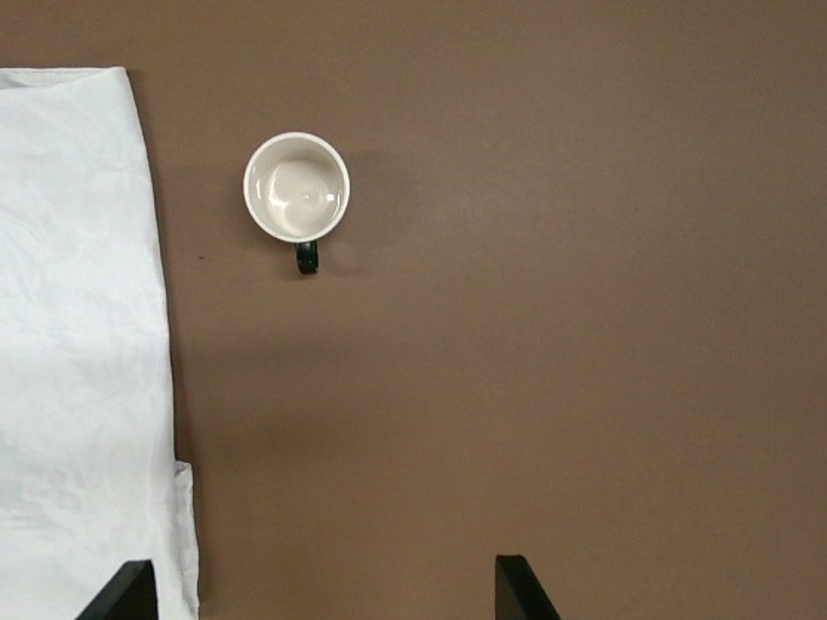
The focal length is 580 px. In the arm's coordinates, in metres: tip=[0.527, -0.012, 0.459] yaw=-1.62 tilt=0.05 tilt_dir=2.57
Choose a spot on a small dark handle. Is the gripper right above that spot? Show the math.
Small dark handle: at (307, 251)
Spot straight below the gripper: (361, 346)
Gap right in the picture ≈ -0.047 m
Gap up in the picture ≈ 0.100 m
Picture right, in the arm's axes = (cos(yaw), sin(yaw)) = (cos(-1.62), sin(-1.62)) = (-0.049, -0.999)
Picture up, in the arm's axes = (-sin(yaw), cos(yaw)) = (0.999, -0.049)
Move = gap right * picture right + gap up * picture up = -0.047 * (-0.049, -0.999) + 0.100 * (0.999, -0.049) = (0.102, 0.042) m
Goal = tip + move = (0.527, -0.012) + (0.102, 0.042) = (0.629, 0.030) m
Distance to move = sqrt(0.102^2 + 0.042^2) = 0.110 m
Lined up (within 0.02 m)? 0.110 >= 0.02, so no
